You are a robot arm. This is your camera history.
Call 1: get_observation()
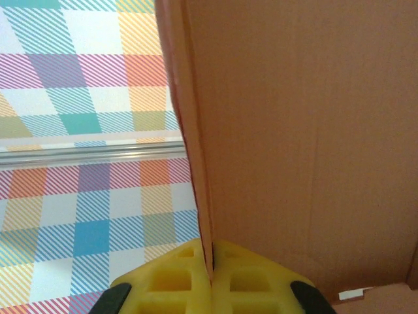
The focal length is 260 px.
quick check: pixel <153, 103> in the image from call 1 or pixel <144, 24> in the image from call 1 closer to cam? Pixel <144, 24> in the image from call 1
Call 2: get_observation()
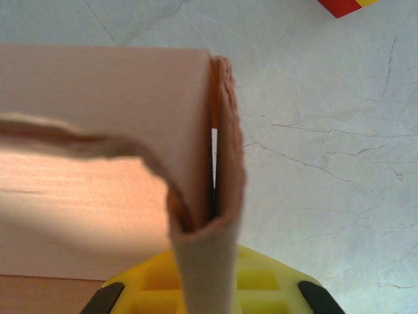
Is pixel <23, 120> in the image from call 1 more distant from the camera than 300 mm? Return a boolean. True
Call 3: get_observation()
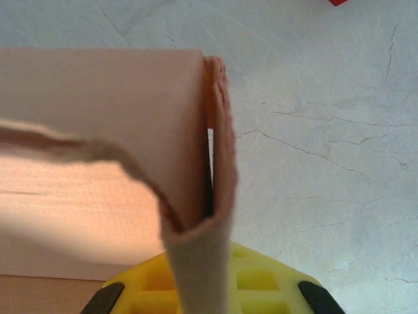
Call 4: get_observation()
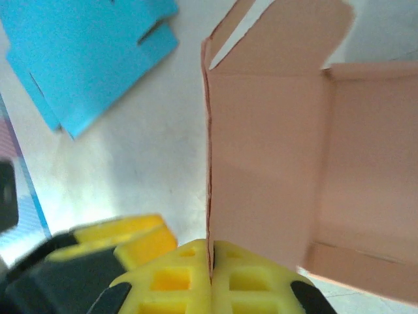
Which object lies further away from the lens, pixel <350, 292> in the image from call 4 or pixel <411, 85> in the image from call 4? Pixel <350, 292> in the image from call 4
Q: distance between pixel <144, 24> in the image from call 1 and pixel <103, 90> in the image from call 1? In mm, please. Around 194 mm
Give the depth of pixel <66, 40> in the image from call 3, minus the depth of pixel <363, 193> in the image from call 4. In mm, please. -69 mm
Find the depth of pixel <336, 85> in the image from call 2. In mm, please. Around 180 mm
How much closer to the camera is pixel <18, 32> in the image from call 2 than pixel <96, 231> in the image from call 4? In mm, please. 65 mm
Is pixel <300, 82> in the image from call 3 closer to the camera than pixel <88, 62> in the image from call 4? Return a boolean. True
